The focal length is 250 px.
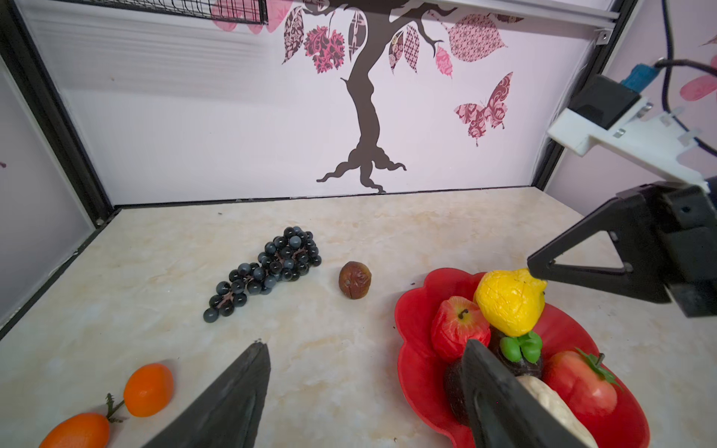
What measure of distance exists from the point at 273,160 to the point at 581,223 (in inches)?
22.17

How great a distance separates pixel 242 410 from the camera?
3.06 inches

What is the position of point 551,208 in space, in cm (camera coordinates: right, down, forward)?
(52.1, -1.6, 68.7)

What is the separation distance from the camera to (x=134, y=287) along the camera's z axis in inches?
14.44

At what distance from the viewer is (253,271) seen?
0.368 metres

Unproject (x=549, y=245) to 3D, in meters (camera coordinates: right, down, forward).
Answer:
(0.157, 0.024, 0.209)

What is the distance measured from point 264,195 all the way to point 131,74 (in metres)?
0.311

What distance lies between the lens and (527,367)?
274mm

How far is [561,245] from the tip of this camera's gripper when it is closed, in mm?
194

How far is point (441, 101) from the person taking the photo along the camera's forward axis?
2.115ft

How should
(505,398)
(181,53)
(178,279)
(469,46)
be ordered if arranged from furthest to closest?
(469,46) > (181,53) > (178,279) > (505,398)

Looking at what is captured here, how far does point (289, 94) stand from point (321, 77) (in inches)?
3.00

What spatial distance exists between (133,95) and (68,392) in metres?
0.441

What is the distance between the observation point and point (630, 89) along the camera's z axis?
6.54 inches

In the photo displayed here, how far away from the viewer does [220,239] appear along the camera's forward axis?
0.468 meters

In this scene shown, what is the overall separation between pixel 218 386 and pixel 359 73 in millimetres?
592

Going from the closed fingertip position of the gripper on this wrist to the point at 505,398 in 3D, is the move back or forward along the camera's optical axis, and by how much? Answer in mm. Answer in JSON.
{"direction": "back", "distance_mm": 28}

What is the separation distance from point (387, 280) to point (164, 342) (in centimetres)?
31.2

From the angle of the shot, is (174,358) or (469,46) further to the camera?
(469,46)

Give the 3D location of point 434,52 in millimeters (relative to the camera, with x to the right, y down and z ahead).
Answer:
(167, -350, 578)

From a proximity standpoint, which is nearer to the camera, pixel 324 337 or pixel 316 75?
pixel 324 337

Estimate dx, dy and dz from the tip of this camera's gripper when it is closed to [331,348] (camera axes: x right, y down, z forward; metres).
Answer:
(-0.038, 0.110, 0.227)

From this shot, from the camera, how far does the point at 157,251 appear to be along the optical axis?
0.431m

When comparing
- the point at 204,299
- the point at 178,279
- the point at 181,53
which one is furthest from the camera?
the point at 181,53

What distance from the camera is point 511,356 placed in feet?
0.903

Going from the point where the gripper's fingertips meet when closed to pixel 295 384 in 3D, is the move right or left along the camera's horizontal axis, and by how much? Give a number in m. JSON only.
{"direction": "left", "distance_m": 0.075}
